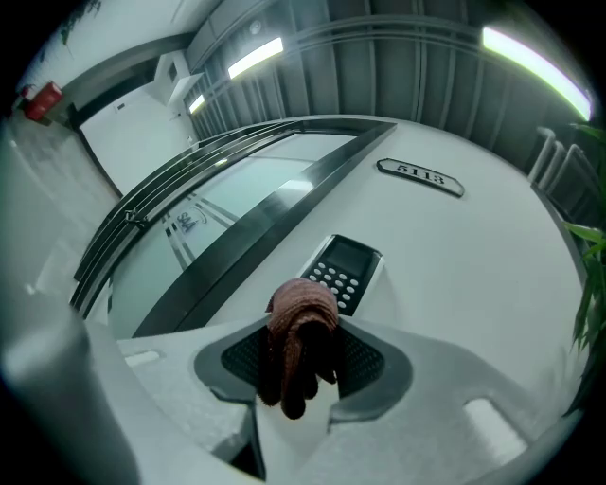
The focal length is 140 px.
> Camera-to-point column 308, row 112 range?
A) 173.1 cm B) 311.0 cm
A) 173.1 cm
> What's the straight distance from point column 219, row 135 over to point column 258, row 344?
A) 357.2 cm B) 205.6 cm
A) 357.2 cm
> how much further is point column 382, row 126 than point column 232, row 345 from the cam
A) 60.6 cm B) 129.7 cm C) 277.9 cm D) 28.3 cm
A) 60.6 cm
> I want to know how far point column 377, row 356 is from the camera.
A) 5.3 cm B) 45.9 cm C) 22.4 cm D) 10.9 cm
A) 5.3 cm
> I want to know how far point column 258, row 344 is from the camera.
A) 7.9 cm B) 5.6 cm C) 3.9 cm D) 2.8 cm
A) 7.9 cm
